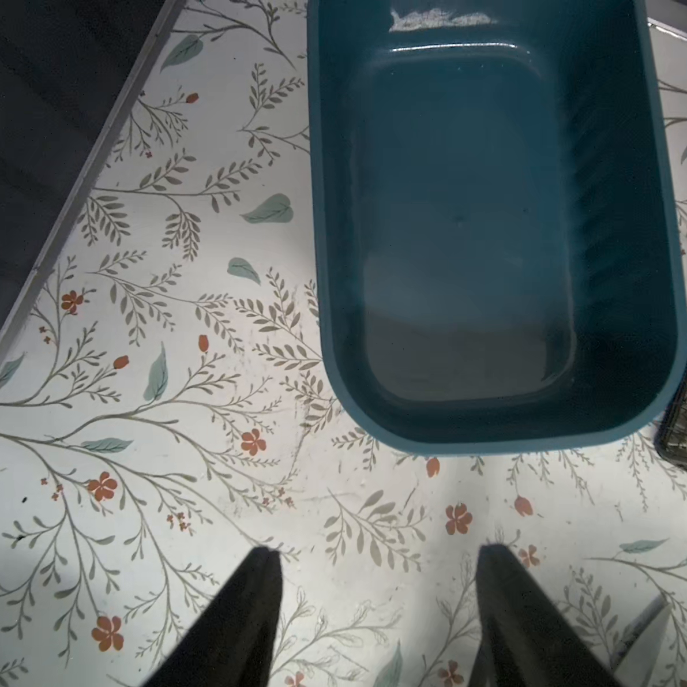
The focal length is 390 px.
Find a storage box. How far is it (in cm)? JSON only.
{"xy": [600, 179], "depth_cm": 21.9}
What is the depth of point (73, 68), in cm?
25.8
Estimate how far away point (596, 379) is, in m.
0.219
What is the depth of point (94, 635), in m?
0.218
